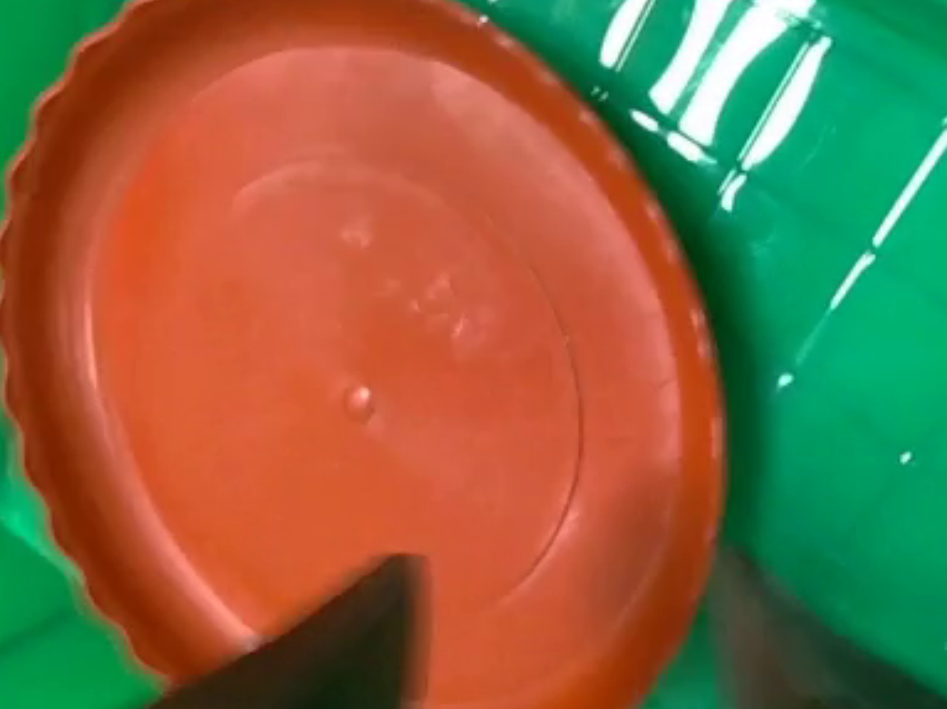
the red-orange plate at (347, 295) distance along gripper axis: 7cm
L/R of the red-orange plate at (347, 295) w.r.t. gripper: left
